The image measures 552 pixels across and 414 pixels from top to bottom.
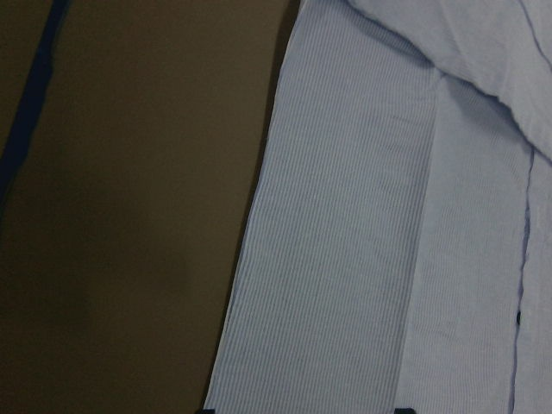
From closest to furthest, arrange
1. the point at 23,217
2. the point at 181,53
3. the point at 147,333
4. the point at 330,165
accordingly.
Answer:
the point at 23,217, the point at 147,333, the point at 181,53, the point at 330,165

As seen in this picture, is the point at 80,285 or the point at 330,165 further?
the point at 330,165

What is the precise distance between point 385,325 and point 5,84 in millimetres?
267

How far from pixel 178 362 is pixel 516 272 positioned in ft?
0.95

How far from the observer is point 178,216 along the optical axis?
22.6 cm

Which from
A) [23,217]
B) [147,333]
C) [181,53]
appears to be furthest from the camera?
[181,53]

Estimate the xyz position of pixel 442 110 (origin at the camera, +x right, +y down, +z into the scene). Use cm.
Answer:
(13.5, -8.0, 32.6)

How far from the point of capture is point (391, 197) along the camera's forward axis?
0.29 metres

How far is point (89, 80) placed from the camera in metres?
0.21

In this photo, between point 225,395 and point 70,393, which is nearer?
point 70,393

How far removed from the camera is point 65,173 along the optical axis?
0.20 m

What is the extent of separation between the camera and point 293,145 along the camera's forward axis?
0.862 feet

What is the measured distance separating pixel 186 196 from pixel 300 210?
75 millimetres

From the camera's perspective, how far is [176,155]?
228 millimetres

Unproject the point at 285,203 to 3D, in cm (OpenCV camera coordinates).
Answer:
(0.6, -0.3, 25.6)

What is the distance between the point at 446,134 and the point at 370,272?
13.5 cm

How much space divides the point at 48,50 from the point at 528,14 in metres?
0.42

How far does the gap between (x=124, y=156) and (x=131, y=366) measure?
111mm

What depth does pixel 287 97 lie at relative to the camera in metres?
0.26

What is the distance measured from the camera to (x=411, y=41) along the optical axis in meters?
0.31

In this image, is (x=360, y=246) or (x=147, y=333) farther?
(x=360, y=246)

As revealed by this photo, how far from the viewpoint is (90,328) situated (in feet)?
0.66

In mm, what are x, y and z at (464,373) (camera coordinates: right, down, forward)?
(146, 127, 310)
